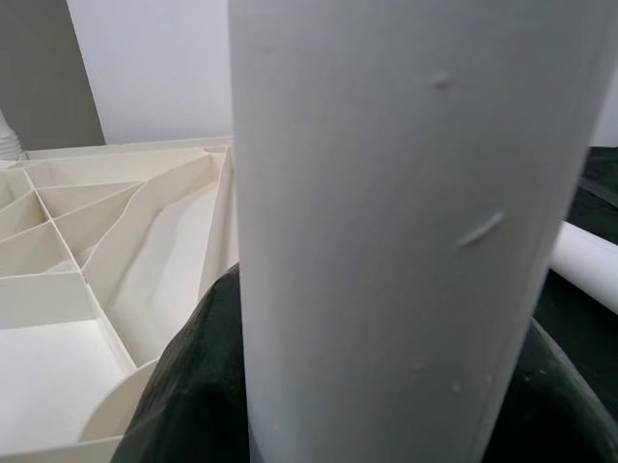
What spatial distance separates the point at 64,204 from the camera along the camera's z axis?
34.5 centimetres

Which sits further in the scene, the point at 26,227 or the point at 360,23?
the point at 26,227

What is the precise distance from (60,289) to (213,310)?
199mm

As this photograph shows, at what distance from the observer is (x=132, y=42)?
0.455 meters

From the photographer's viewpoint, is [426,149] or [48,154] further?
[48,154]

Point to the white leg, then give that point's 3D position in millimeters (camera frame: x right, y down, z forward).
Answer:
(407,223), at (13, -1, 50)

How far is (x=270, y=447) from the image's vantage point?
61 mm

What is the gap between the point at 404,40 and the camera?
0.044 meters

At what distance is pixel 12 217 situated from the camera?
1.040ft

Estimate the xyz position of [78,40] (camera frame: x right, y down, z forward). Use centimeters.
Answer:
(-27.4, -22.3, 46.1)

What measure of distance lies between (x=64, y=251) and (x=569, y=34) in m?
0.308

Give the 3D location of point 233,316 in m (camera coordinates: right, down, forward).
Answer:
(-0.013, 0.016, 0.068)

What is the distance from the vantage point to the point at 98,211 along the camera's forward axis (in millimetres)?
312

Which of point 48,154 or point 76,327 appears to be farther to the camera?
point 48,154

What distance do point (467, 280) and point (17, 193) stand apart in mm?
422

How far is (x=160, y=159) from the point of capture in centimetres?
41.6

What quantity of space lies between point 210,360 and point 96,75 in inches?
20.64

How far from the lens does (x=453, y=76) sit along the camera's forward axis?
0.045 m
